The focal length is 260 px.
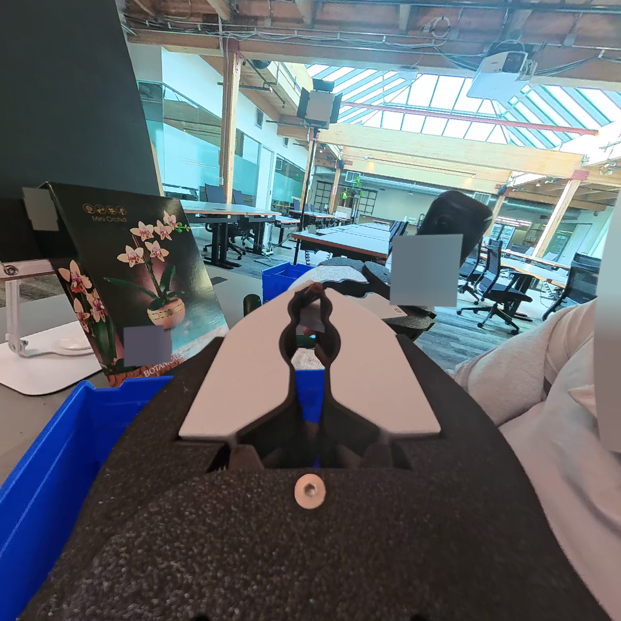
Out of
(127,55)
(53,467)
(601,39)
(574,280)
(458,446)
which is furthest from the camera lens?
(601,39)

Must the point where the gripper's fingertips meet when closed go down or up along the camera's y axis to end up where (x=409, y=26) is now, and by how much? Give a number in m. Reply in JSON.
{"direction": "up", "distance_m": 3.606}

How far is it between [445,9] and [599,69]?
1.915 meters

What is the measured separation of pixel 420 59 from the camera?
11.001ft

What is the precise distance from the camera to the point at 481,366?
0.383m

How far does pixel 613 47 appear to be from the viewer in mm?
2869

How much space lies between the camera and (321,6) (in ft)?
11.182

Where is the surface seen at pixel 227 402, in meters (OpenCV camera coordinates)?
(-0.023, 0.025, 0.072)

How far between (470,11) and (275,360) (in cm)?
499.6

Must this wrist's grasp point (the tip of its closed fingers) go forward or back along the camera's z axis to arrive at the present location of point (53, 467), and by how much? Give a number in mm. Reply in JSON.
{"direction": "forward", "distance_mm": 49}

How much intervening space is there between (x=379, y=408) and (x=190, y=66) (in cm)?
687.0

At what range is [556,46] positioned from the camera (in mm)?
3038

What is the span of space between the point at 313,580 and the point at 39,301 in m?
0.781

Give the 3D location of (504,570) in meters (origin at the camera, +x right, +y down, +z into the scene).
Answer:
(0.030, 0.040, 0.040)

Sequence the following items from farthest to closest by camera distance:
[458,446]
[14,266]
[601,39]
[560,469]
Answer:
[601,39], [14,266], [560,469], [458,446]

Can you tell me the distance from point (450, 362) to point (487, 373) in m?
2.048

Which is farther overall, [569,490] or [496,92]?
[496,92]

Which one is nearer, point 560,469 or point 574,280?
point 560,469

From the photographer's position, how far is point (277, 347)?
0.294 feet

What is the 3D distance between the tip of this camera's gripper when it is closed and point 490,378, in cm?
34.7

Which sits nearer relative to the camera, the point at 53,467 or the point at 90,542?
the point at 90,542

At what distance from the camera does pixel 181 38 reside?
4.040 m

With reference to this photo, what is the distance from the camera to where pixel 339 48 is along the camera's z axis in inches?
138.98

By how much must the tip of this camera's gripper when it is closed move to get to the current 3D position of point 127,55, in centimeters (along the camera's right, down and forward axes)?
(-30.6, -41.7, 29.0)

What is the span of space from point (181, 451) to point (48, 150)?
476mm

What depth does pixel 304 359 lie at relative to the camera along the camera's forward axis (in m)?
0.522

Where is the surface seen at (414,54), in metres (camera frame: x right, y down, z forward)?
(1.345, -3.296, 3.359)
